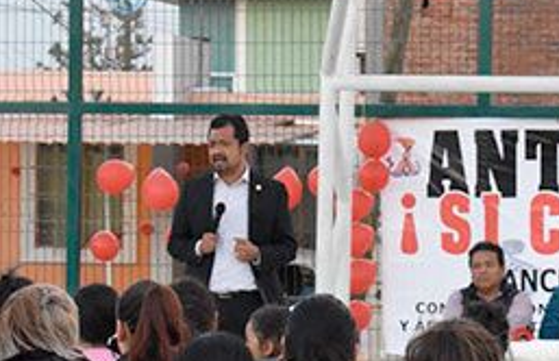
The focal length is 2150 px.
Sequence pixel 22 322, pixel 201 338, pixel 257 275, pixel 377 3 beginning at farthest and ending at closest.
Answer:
pixel 377 3, pixel 257 275, pixel 22 322, pixel 201 338

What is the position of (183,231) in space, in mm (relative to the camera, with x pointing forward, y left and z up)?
(11273, 499, -267)

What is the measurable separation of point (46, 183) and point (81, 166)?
0.28 meters

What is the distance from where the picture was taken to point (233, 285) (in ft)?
36.5

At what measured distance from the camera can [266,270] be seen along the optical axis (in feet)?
36.5

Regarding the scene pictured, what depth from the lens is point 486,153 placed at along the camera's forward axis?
11997mm

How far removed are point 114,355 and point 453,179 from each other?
411cm

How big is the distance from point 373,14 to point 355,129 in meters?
1.59

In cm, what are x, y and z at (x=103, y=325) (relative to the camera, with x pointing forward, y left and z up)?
(844, 69, -56)

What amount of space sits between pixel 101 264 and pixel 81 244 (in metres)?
0.17

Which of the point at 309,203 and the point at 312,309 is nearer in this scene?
the point at 312,309

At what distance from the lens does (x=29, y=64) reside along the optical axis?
12535mm

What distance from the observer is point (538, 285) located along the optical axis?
1172 cm

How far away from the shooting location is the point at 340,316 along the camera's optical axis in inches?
243

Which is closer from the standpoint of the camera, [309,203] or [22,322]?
[22,322]

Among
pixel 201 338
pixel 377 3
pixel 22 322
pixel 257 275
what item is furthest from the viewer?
pixel 377 3

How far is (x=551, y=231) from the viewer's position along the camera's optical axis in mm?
11812

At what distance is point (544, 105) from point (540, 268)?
3.73 feet

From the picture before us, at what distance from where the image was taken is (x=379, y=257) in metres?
12.0

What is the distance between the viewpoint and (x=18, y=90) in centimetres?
1265

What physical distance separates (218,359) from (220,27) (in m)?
7.42

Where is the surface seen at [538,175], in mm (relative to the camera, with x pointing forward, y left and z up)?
(11938, -1442, 31)

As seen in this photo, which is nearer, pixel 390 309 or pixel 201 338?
pixel 201 338
